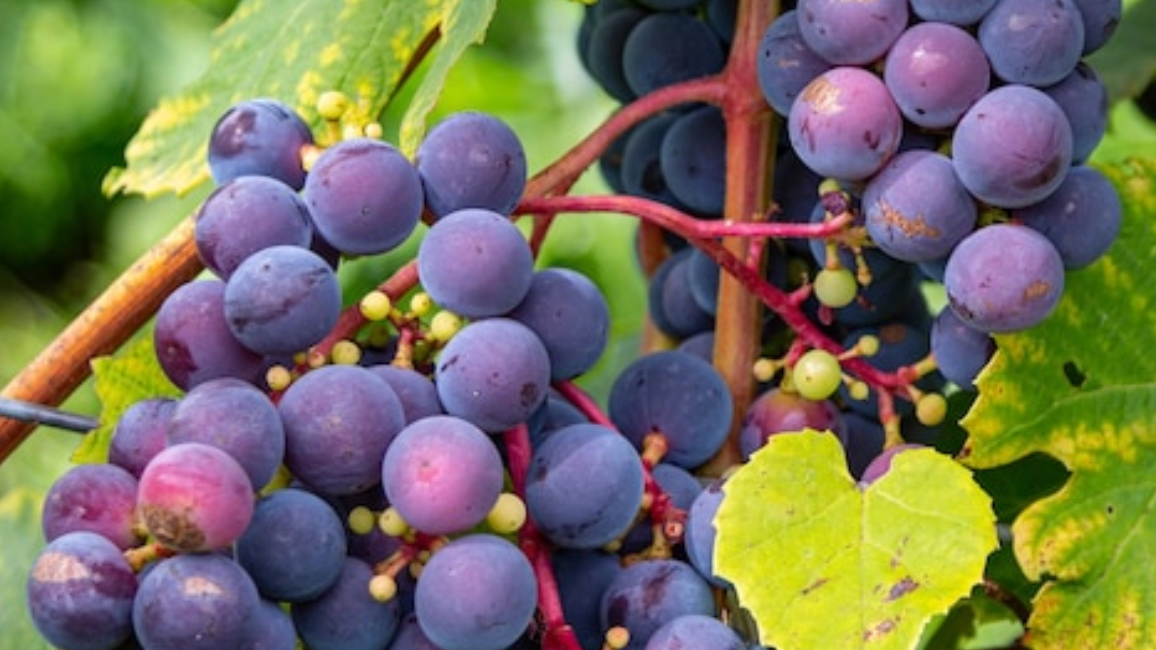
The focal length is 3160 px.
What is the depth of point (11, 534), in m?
0.56
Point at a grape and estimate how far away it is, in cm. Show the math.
Pixel: (338, 427)
Endpoints: (328, 494), (351, 365)
Span in pixels = √((351 − 328)² + (494 − 365)²) = 131 px
True span ≈ 1.5 cm
Distance from the camera = focal length × true span ÷ span in pixels = 3160 × 1.5 ÷ 131 = 36.2 cm
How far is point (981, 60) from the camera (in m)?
0.40
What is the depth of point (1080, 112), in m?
0.40
